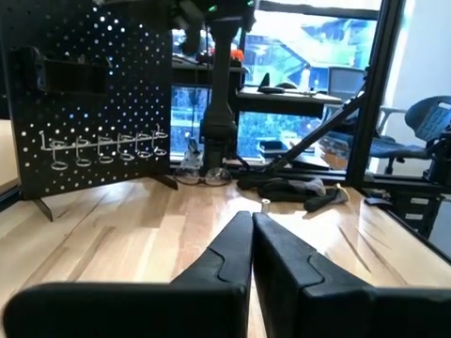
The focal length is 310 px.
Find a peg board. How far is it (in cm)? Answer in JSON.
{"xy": [77, 31], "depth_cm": 49.3}
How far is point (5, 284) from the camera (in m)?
0.344
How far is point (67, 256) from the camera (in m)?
0.405
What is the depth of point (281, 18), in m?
3.119
